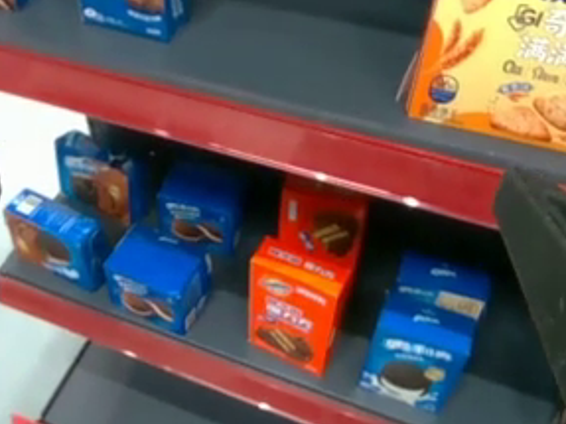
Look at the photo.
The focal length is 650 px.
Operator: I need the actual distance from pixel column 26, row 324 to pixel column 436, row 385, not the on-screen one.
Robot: 929mm.
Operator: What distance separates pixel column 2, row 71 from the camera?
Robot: 567mm.
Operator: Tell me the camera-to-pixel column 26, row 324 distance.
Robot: 1354mm.
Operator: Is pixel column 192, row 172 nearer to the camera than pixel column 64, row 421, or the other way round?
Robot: Pixel column 192, row 172.
